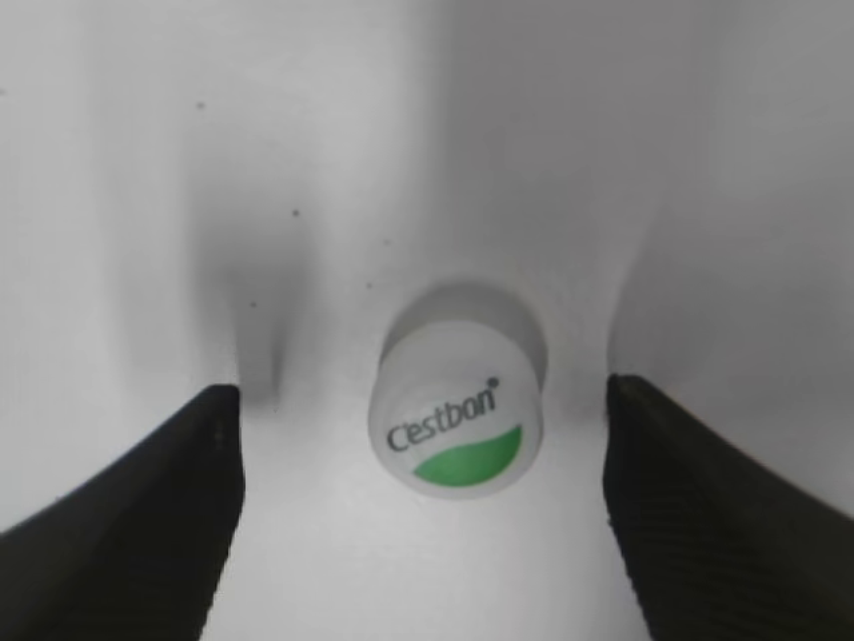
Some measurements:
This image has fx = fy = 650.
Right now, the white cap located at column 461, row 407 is 0.4 in from the gripper tips.
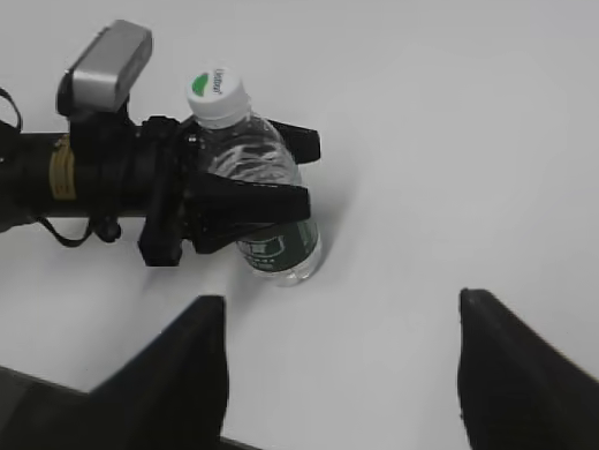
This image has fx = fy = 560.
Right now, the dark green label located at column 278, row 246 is 10.1 in from the gripper tips.
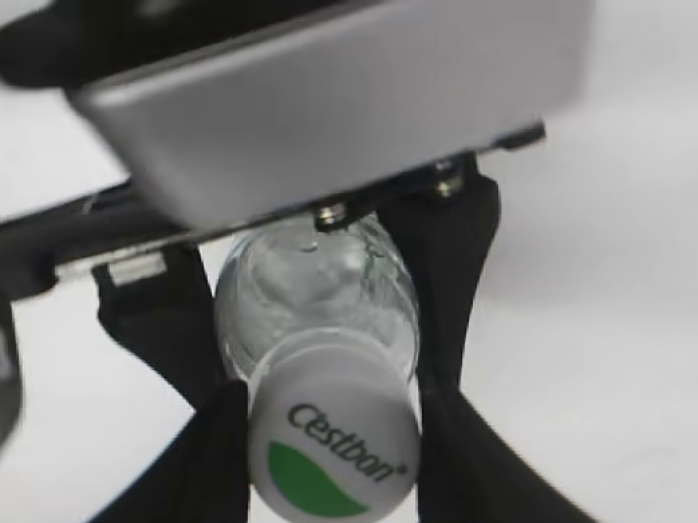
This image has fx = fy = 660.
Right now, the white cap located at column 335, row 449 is 0.3 in from the gripper tips.
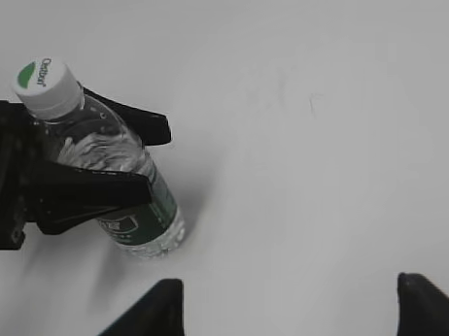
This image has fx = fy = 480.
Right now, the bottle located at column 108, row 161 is 9.8 in from the gripper tips.
